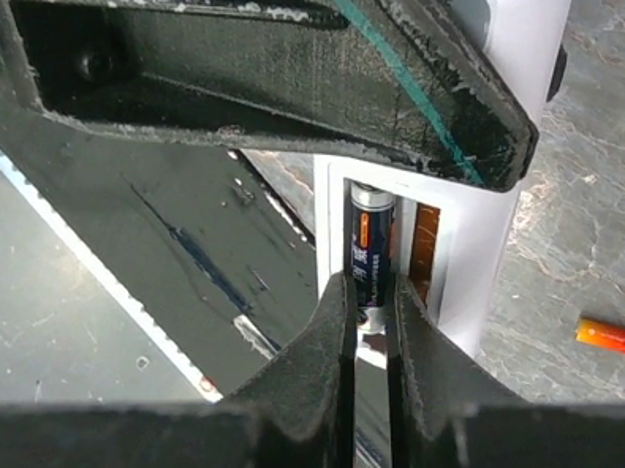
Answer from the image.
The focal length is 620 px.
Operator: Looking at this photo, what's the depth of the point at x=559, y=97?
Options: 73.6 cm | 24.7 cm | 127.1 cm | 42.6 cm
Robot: 24.7 cm
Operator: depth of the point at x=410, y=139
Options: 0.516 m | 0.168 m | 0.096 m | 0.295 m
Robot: 0.096 m
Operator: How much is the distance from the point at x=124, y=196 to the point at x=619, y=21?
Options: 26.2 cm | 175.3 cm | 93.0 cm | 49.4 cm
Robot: 26.2 cm
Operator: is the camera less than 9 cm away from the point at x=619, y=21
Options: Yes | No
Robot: No
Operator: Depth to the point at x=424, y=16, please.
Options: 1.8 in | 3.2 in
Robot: 3.2 in
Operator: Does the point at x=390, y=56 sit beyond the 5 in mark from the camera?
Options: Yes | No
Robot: No
